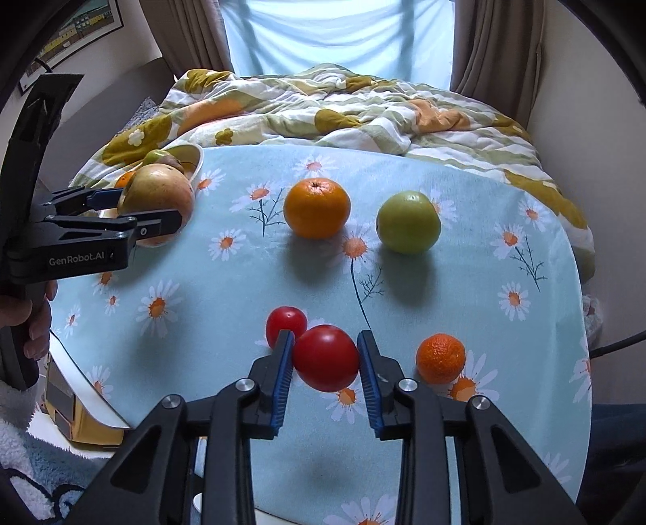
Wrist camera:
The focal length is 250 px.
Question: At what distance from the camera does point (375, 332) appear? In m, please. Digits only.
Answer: 0.185

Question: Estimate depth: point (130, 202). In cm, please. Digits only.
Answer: 13.7

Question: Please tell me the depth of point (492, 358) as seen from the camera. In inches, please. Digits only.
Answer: 6.3

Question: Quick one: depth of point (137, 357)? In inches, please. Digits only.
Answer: 7.3

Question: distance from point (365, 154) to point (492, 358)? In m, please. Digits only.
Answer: 0.274

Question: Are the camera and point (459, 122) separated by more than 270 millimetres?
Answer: Yes

